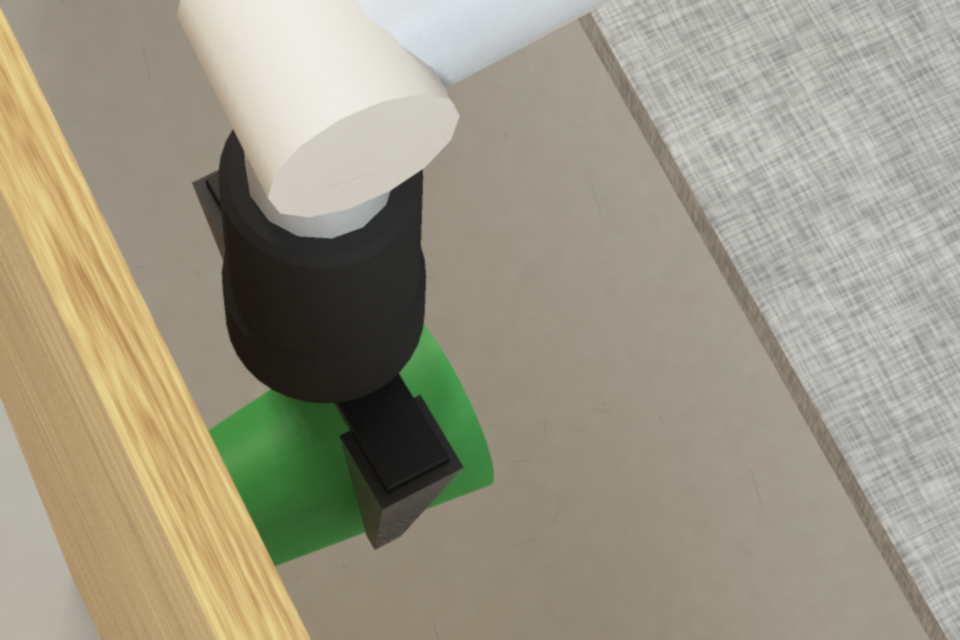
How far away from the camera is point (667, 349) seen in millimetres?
2216

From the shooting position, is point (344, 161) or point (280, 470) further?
point (280, 470)

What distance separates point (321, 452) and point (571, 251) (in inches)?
41.06

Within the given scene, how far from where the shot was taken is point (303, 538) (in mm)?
1222

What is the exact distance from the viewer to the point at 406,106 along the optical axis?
0.928 m

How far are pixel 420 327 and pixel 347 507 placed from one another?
13.3 cm

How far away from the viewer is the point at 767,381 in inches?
86.86

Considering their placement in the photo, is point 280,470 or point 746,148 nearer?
point 280,470

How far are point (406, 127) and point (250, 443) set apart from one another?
30.0cm

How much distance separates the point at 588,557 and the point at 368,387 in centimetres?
107.0

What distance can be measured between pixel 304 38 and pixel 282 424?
0.315 metres

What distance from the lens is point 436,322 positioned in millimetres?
2226

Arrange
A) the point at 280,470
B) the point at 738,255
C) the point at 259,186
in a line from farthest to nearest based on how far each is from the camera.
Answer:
the point at 738,255 > the point at 280,470 > the point at 259,186

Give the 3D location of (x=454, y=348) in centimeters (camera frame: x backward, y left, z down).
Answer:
(-221.8, 1.7, 1.9)

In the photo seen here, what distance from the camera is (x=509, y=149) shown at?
2.275 m

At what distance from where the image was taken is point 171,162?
2274 millimetres

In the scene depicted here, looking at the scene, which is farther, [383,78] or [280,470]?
[280,470]

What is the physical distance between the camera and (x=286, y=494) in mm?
1212

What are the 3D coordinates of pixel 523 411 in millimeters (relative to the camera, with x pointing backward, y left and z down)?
(-2200, -29, 61)

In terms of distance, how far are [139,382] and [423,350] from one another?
16.41 inches

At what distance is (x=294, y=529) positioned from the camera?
1217 mm

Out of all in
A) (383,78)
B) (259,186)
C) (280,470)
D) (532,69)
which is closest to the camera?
(383,78)

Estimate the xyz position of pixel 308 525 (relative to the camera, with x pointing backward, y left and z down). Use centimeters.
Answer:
(-121.9, 6.3, 7.5)
